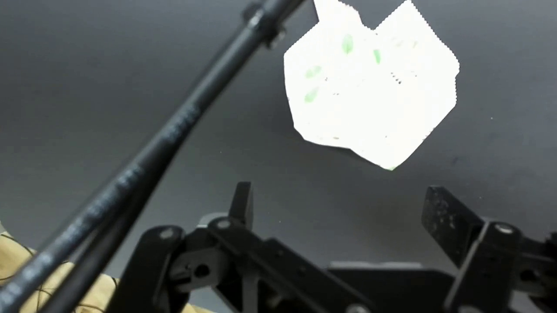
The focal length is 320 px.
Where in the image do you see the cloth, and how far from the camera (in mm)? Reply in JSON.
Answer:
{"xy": [370, 95], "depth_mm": 322}

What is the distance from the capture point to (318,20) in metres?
0.304

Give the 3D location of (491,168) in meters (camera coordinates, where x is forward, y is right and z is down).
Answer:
(0.335, 0.221, 0.010)

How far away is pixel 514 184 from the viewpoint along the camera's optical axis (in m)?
0.339

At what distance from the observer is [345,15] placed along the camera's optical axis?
0.978ft

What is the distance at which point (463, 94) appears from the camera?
1.020 ft

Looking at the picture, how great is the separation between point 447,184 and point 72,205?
0.482 metres

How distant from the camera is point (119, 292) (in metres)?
0.082

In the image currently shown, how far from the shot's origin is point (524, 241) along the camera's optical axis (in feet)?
0.374

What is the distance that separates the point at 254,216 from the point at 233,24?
22.5cm

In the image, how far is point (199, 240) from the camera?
0.373 ft

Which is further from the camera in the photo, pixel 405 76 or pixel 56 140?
pixel 56 140

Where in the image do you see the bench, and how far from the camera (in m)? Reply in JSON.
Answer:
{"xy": [109, 82], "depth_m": 0.362}

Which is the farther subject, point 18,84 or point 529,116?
point 18,84

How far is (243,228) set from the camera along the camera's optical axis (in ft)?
0.373

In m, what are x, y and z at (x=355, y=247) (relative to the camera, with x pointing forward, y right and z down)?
(0.400, 0.094, 0.112)

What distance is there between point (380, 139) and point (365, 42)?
0.327ft

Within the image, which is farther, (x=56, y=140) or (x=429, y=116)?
(x=56, y=140)

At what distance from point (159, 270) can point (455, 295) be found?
7.7 centimetres
